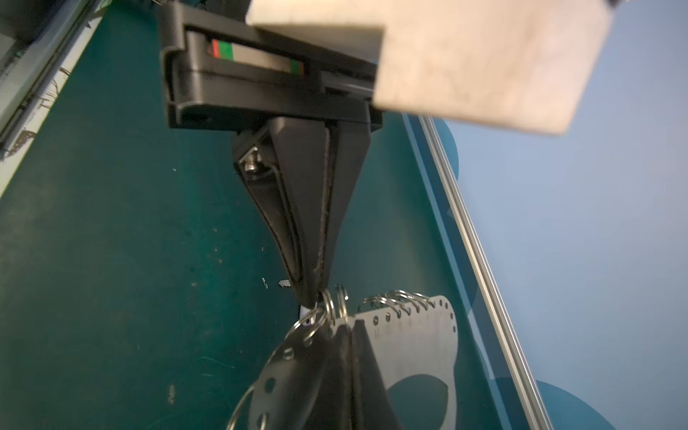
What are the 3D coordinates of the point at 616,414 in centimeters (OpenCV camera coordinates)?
(44.1, 33.5, 39.4)

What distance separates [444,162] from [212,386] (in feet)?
2.122

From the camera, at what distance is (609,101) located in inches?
18.95

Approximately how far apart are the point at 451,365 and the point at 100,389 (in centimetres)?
23.9

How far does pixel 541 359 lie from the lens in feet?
1.552

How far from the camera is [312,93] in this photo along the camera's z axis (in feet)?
0.301

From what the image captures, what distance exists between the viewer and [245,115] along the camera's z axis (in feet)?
0.273

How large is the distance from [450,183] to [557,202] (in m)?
0.218

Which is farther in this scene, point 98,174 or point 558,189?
point 558,189

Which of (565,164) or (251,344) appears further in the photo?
(565,164)

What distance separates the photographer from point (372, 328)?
11.0 cm

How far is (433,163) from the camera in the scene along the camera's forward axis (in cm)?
71.5

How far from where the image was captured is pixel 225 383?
214mm

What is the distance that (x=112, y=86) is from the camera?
0.831 feet

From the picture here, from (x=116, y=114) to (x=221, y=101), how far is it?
26.4 centimetres

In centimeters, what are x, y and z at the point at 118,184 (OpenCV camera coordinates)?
(-21.0, -1.0, 22.2)

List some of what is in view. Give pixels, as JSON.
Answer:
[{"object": "keyring", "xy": [402, 309]}]

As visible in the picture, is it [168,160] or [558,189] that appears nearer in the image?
[168,160]
